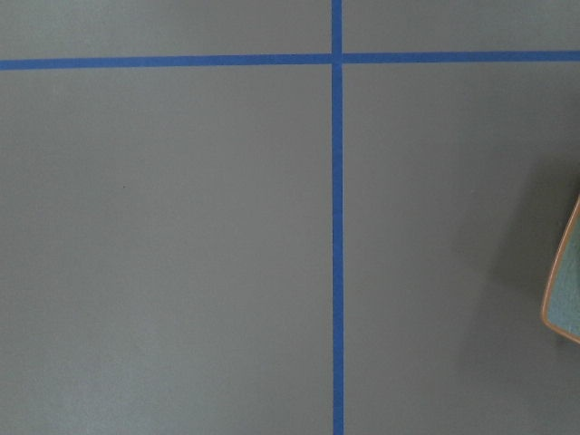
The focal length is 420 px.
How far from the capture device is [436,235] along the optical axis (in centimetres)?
39.5

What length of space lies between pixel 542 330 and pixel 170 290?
0.352 m

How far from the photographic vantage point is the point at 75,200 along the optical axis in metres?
0.408

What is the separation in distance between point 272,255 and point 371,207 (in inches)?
4.10

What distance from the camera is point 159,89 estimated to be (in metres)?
0.406

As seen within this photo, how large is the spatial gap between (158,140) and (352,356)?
10.92 inches

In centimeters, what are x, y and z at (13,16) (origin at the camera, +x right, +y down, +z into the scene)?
(-27.3, -20.0, 41.2)

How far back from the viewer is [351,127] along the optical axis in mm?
399

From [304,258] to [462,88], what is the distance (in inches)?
8.62

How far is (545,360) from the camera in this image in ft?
1.283

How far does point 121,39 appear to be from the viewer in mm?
408

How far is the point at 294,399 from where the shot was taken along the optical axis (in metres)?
0.399

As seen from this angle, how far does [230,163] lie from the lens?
1.321 ft

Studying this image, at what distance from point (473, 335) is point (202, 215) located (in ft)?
0.917

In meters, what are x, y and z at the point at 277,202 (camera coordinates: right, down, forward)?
(-0.012, -0.016, 0.401)

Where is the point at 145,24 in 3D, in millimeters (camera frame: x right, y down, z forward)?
(-140, -188, 407)

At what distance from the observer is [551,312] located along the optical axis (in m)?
0.333

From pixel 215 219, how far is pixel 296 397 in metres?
0.186
